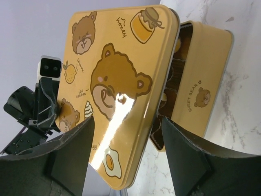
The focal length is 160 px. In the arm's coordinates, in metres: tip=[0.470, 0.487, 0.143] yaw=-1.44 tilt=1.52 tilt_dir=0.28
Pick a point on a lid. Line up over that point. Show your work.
Lid: at (140, 106)
Going straight down, the gripper lands at: (127, 120)
Error right in the picture ≈ 0.024 m
Error up in the picture ≈ 0.004 m
Picture right, in the arm's axes = (cos(yaw), sin(yaw)) = (cos(-1.44), sin(-1.44)) = (0.130, -0.991)
Picture up, in the arm's axes = (-sin(yaw), cos(yaw)) = (0.991, 0.130)
Move = error right · picture right + error up · picture up = 0.024 · (0.130, -0.991) + 0.004 · (0.991, 0.130) = (0.007, -0.023) m
Goal = tip + move = (0.470, 0.487) + (0.007, -0.023) = (0.477, 0.464) m
Distance to move = √(0.007² + (-0.023)²) = 0.024 m
Lined up to begin with (within 0.02 m)? 0.024 ≥ 0.02, so no
